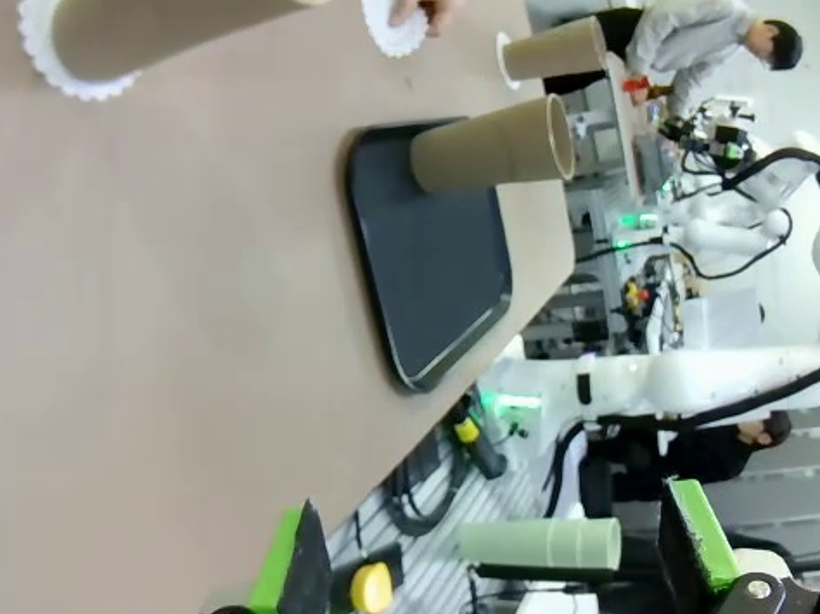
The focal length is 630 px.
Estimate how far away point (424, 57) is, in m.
0.72
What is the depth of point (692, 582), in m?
0.10
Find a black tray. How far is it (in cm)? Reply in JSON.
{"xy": [433, 251], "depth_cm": 67.7}
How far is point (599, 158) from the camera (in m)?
3.57
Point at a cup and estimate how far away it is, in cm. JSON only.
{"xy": [521, 142], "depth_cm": 59.1}
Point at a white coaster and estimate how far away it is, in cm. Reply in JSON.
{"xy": [398, 40], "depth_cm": 65.6}
